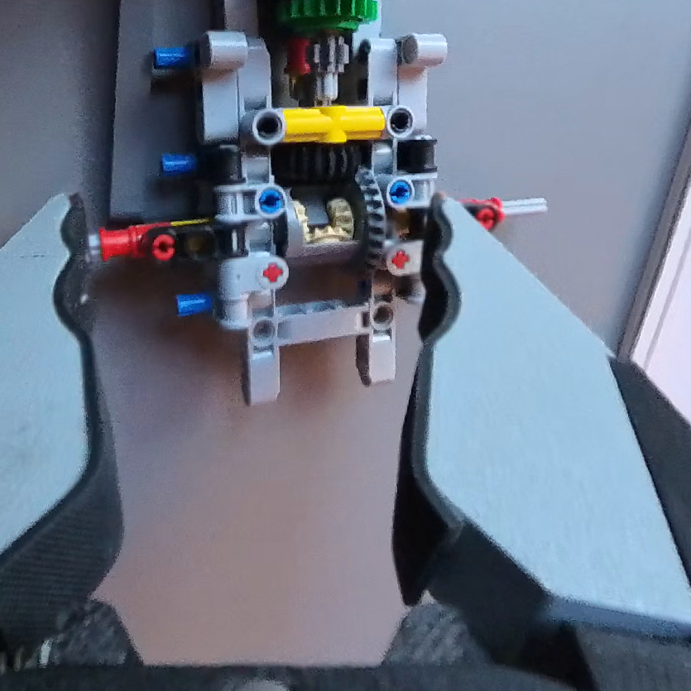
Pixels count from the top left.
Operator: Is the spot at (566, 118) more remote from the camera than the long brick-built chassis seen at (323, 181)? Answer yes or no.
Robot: yes
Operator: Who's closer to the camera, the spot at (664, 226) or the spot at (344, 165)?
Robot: the spot at (344, 165)
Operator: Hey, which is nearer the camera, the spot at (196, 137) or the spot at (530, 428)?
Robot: the spot at (530, 428)
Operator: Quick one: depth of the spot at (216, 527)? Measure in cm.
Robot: around 19.4 cm
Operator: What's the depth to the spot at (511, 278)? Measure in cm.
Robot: around 11.0 cm
